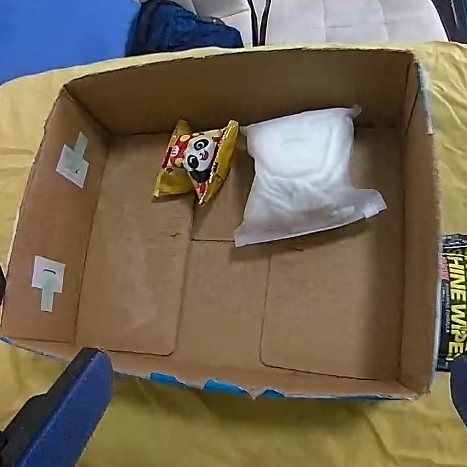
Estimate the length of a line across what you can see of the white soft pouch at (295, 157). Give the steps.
Physical span ≈ 10.2 cm
Edges: (287, 116), (312, 233)
Apparent span = √((312 − 287)² + (233 − 116)²) = 120 px
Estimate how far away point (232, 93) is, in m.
0.356
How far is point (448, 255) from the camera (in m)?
0.332
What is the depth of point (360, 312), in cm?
33.3
